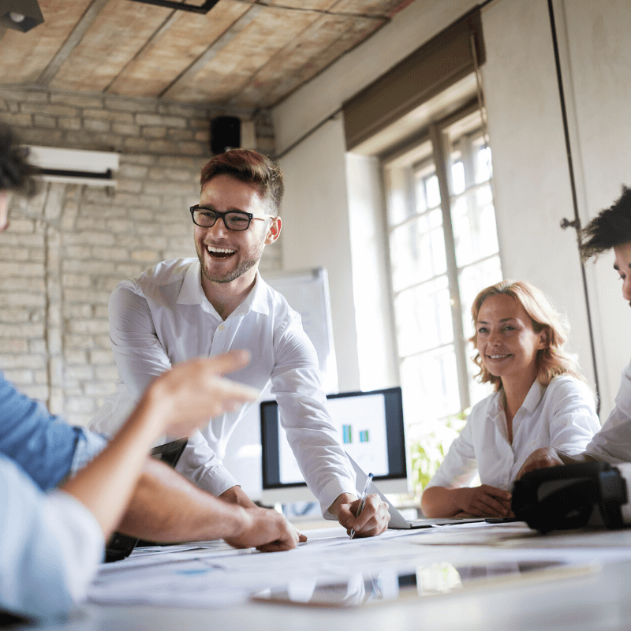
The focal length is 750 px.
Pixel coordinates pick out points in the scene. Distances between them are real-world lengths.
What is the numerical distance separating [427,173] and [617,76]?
6.01 ft

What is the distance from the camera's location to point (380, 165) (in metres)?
5.34

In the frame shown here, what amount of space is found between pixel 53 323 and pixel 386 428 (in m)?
3.07

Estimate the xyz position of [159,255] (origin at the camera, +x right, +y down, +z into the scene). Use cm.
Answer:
(-115, -44, 555)

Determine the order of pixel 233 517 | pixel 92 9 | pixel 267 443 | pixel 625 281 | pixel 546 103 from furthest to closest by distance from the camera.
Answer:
pixel 92 9
pixel 546 103
pixel 267 443
pixel 625 281
pixel 233 517

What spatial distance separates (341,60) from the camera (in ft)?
17.2

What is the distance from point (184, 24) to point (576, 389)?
3489mm

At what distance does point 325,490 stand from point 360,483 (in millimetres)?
502

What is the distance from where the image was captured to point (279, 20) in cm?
469

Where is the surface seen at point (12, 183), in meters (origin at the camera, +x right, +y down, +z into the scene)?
(-0.34, -0.15, 0.84)

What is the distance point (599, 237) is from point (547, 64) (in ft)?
6.03

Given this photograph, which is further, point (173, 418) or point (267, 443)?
point (267, 443)

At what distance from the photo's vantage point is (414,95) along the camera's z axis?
15.0 ft

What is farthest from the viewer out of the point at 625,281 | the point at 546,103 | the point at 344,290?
the point at 344,290

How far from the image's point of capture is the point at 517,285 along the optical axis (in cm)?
261

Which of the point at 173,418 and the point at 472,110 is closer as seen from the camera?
the point at 173,418

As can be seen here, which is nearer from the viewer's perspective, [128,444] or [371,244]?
[128,444]

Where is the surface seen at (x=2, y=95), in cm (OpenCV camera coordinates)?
(-218, -154, 525)

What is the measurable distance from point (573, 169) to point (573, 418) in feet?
5.83

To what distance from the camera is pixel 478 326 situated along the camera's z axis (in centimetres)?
261

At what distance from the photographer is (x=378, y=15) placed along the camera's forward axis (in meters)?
4.73

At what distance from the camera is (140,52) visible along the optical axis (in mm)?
4992

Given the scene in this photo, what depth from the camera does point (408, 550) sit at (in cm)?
116
